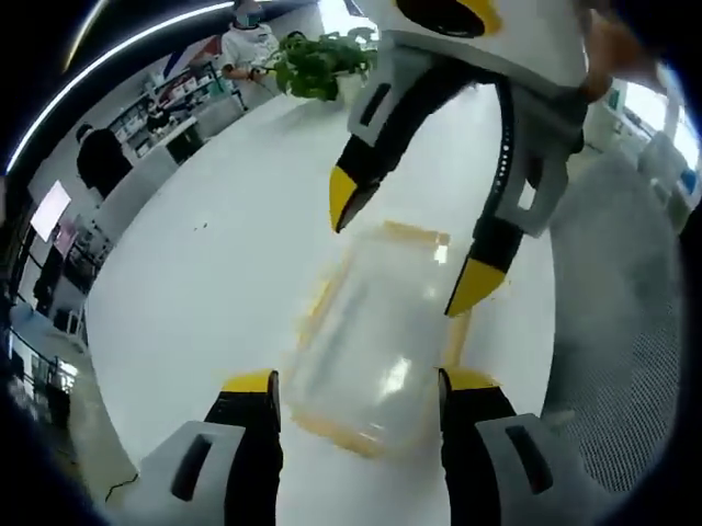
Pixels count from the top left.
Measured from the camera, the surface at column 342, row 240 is 0.305 metres away.
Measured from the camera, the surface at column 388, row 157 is 0.116 metres away.
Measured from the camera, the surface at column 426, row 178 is 0.353 metres away.
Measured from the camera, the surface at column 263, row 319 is 0.258 metres away.
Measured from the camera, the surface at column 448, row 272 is 0.253 metres away.
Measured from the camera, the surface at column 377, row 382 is 0.200 metres away.
